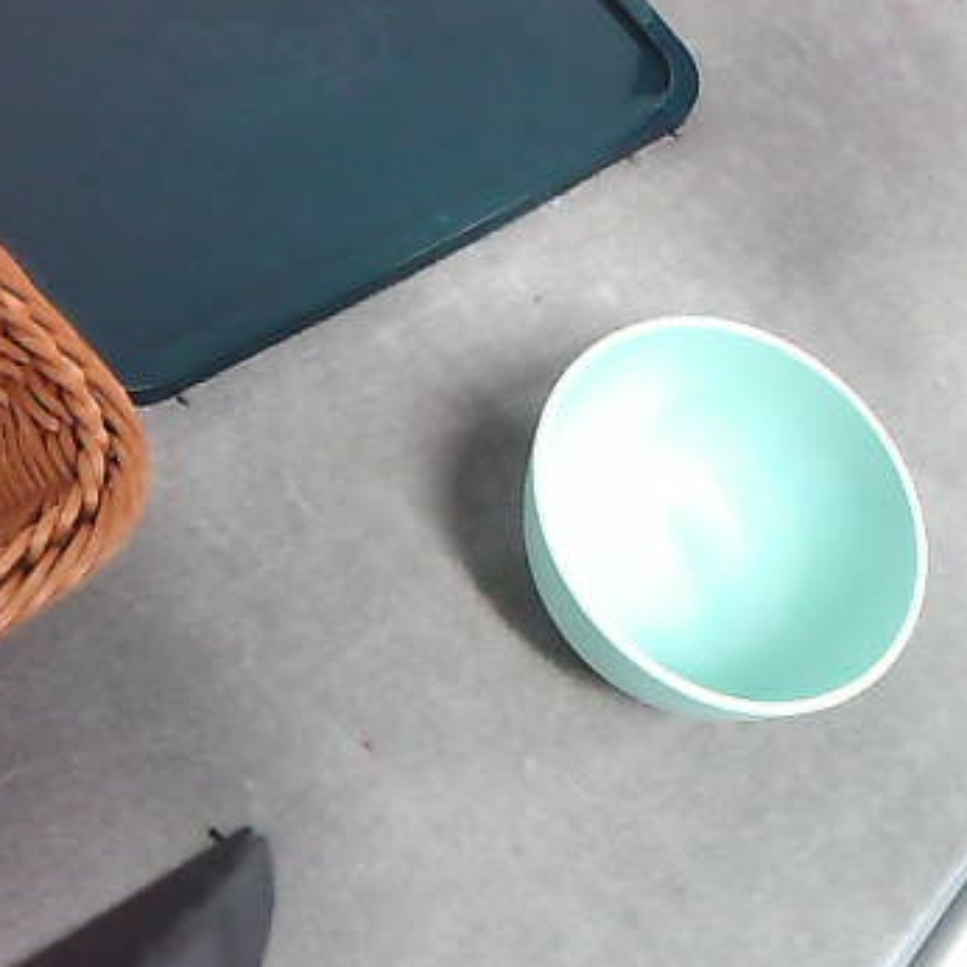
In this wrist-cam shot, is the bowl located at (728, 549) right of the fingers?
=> yes
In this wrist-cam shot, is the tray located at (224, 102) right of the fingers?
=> no
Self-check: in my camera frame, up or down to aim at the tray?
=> up
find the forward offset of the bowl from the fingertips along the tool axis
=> approx. 28.3 cm
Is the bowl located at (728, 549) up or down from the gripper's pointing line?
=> down
